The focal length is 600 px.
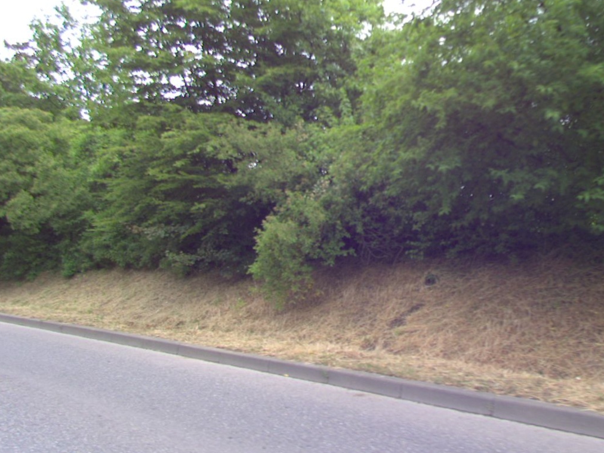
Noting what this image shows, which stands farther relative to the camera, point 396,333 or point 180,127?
point 180,127

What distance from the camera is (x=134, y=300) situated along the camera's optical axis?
14105 mm

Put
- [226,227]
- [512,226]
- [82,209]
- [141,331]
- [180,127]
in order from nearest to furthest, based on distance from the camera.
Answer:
[512,226] < [141,331] < [180,127] < [226,227] < [82,209]

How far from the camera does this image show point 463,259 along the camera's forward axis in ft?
30.1

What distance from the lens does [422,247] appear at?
9909 mm

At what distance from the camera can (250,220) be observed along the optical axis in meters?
13.1

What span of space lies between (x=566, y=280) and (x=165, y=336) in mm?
6021

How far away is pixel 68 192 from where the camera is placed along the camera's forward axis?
1783cm

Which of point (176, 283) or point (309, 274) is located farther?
point (176, 283)

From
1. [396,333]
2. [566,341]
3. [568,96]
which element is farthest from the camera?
[396,333]

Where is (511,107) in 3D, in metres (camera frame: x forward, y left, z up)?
(5.77, -2.10, 1.16)

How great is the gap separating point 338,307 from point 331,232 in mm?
1245

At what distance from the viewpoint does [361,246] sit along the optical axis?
37.4 feet

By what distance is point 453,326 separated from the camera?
7.64 meters

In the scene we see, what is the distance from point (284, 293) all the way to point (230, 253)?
2843mm

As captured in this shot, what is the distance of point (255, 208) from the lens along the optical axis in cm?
1166

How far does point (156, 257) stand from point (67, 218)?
4.42 meters

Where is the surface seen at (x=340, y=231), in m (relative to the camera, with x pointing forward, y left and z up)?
(9.45, -0.63, -0.08)

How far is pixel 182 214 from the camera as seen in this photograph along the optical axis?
40.0ft

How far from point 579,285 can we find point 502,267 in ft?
4.64

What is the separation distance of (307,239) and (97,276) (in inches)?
371

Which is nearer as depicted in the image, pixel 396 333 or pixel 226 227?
pixel 396 333

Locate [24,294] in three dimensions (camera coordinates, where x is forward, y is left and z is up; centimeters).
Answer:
(1923, 834, -203)
